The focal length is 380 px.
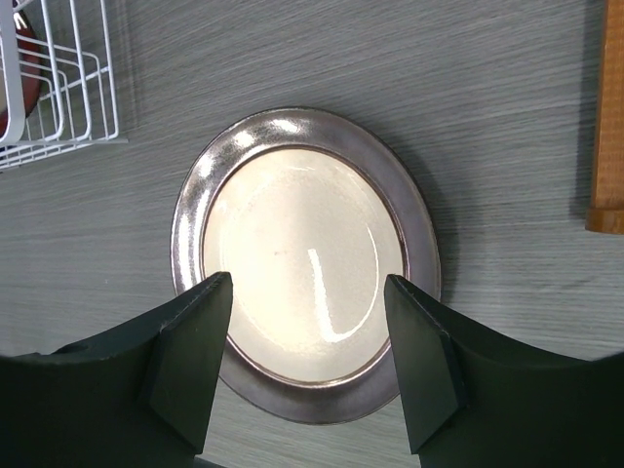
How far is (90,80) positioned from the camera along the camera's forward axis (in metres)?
0.404

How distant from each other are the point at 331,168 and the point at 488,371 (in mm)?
206

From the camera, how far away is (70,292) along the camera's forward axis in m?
0.461

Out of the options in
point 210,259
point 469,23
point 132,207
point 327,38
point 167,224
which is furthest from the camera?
point 132,207

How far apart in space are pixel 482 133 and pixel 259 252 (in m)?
0.171

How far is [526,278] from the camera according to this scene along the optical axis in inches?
8.74

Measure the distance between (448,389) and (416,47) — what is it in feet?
0.732

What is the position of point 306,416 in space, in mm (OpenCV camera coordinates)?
(-5, 130, 269)

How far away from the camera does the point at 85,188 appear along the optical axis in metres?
0.427

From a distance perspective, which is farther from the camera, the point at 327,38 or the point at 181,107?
the point at 181,107

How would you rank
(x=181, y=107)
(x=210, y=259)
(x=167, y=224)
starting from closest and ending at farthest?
(x=210, y=259) < (x=181, y=107) < (x=167, y=224)

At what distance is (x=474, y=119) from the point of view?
0.746ft

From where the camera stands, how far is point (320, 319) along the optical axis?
285 millimetres

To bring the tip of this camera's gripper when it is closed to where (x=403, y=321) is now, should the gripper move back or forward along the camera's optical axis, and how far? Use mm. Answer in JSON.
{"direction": "back", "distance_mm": 31}

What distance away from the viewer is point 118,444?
0.069 meters

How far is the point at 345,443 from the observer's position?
0.958 ft

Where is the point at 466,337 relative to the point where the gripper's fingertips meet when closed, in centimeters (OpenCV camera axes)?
(3.6, 0.5, -6.7)

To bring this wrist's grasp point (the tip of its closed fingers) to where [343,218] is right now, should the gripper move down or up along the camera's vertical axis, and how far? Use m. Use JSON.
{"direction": "up", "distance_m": 0.028}

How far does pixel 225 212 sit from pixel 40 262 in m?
0.349

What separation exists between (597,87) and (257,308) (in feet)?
0.840

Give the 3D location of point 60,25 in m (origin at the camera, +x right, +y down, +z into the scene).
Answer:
(-0.282, -0.232, 0.422)

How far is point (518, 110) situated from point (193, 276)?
262 millimetres

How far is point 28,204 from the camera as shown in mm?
492

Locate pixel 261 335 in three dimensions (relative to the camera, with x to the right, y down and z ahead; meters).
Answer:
(-0.040, 0.080, 0.297)

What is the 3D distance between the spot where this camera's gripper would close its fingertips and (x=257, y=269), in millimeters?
150

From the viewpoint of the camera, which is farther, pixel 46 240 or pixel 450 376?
pixel 46 240

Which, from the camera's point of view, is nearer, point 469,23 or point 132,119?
point 469,23
